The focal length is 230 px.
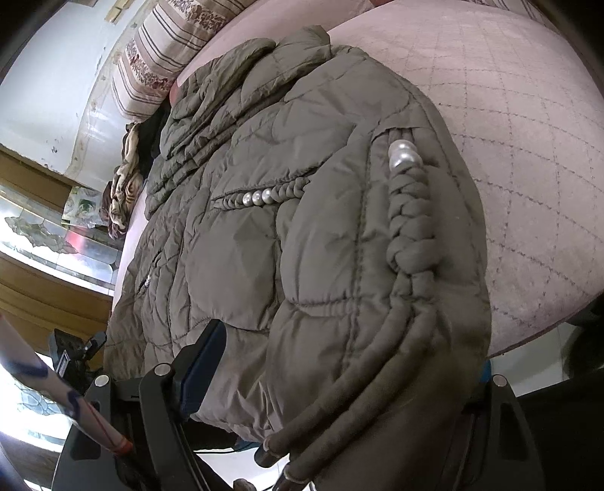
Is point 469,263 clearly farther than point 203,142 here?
No

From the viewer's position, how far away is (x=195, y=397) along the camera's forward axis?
7.1cm

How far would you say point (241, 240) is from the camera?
0.163 m

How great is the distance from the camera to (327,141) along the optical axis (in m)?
0.142

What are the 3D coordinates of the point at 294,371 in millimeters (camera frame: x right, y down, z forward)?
(-2, 47, 89)

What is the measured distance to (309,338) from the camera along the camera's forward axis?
90 millimetres

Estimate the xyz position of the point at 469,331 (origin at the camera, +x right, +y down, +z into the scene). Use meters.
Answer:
(0.054, 0.022, 0.056)

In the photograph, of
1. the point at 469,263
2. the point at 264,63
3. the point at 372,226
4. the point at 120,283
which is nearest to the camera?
the point at 469,263

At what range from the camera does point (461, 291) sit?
63mm

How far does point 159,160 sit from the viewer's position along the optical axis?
0.386m

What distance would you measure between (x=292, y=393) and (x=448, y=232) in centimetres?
8.8

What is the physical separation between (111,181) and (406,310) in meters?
1.450

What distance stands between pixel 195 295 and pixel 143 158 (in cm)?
96.7

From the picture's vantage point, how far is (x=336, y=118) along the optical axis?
0.143m

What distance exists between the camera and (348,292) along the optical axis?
0.084 meters

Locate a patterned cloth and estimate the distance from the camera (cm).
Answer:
(121, 188), 77.4 cm

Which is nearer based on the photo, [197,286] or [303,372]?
[303,372]

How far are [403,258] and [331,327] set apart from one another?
0.121 feet
